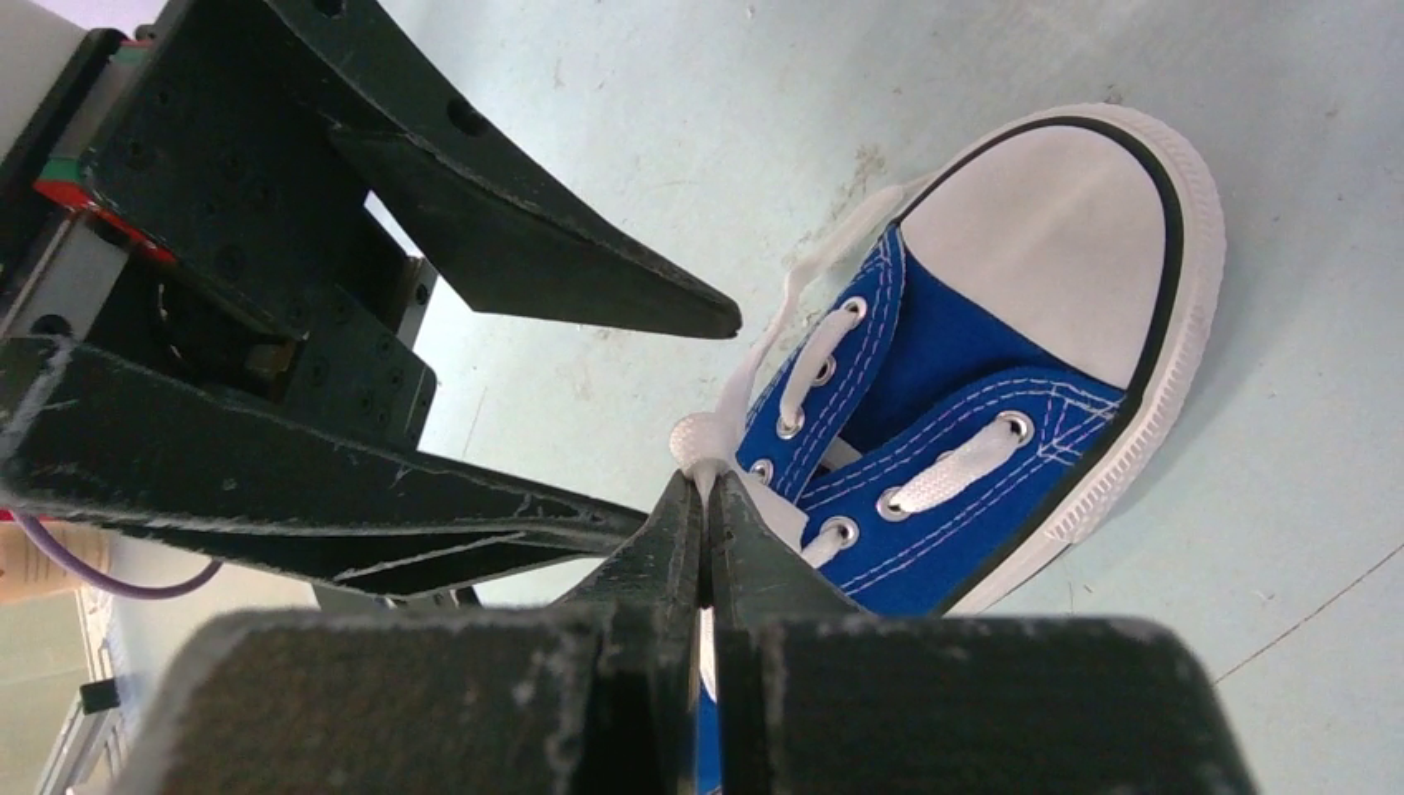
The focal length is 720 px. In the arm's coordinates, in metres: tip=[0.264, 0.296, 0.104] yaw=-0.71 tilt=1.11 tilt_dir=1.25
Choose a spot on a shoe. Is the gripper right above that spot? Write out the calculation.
Shoe: pixel (962, 414)
Spot straight below the gripper: (803, 480)
Offset right in the picture ≈ 0.037 m
Offset up in the picture ≈ 0.016 m
Picture right, in the arm's axes = (cos(yaw), sin(yaw)) = (cos(-0.71), sin(-0.71)) = (0.758, -0.652)
Picture up, in the arm's axes = (-sin(yaw), cos(yaw)) = (0.652, 0.758)
Move = offset right * picture right + offset up * picture up = 0.037 * (0.758, -0.652) + 0.016 * (0.652, 0.758) = (0.038, -0.012) m
Goal = tip + move = (0.264, 0.296) + (0.038, -0.012) = (0.302, 0.284) m
Length of the move = sqrt(0.038^2 + (-0.012)^2) = 0.040 m
Lined up (within 0.02 m)? 0.040 >= 0.02, so no
